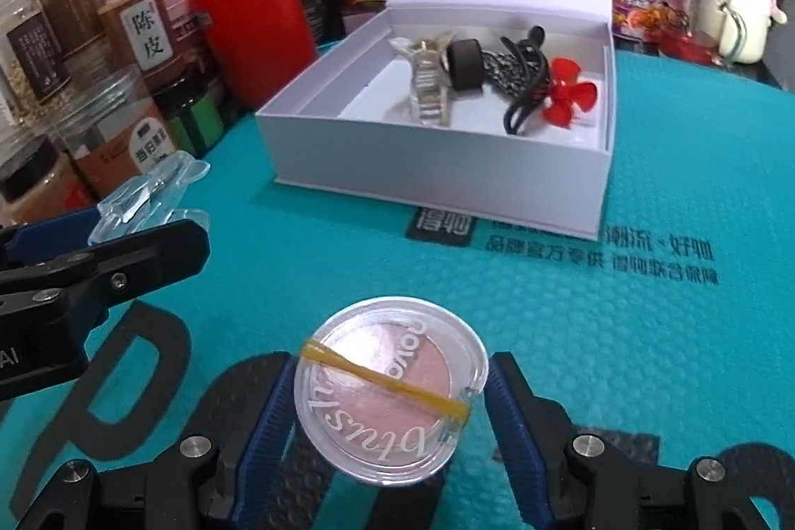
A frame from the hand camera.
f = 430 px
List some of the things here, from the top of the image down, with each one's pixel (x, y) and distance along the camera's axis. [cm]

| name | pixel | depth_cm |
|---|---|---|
| red bow hair clip | [565, 92] | 29.1 |
| spice jar | [189, 110] | 34.2 |
| spice jar | [115, 133] | 26.2 |

